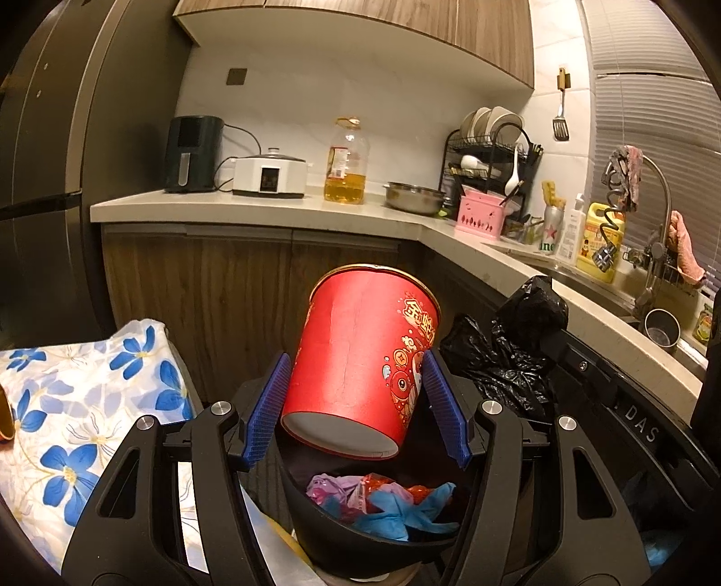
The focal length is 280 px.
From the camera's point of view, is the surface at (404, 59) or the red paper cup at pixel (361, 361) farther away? The surface at (404, 59).
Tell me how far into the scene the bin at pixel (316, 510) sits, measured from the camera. ~11.0 cm.
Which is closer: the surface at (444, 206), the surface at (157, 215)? The surface at (157, 215).
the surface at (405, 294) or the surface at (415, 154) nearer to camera The surface at (405, 294).
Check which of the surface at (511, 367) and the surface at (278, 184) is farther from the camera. The surface at (278, 184).
